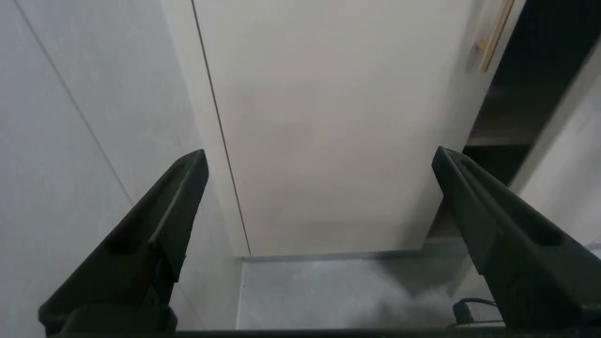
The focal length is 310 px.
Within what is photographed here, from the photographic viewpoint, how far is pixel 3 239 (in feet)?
0.51

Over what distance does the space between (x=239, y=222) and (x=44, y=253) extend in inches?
16.65

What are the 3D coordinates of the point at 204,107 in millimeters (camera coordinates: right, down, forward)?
(-132, -89, 419)

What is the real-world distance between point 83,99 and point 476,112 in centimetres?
48.8

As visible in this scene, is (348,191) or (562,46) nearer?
(562,46)

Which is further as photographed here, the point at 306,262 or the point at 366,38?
the point at 306,262

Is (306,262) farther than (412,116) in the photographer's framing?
Yes

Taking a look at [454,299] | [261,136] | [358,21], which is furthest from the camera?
[454,299]

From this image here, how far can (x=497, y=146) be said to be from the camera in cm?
51.3

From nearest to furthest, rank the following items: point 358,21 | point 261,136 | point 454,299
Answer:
point 358,21 < point 261,136 < point 454,299

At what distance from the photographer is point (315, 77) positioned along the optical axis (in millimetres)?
403

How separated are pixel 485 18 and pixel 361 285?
1.942 ft

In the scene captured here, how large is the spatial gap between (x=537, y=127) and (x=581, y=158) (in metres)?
0.12

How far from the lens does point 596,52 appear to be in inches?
15.97

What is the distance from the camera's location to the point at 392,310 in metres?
0.69

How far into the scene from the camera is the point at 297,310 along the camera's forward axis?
689 millimetres

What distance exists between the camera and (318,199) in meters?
0.57

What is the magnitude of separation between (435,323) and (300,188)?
0.46 metres

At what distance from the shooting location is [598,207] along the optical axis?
24.14 inches

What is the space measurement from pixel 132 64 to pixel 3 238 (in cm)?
17.0

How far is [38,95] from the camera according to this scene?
0.17 m

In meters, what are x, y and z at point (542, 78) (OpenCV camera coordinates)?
(0.345, -0.133, 0.430)

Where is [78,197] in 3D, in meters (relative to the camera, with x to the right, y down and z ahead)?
(-0.145, 0.017, 0.197)
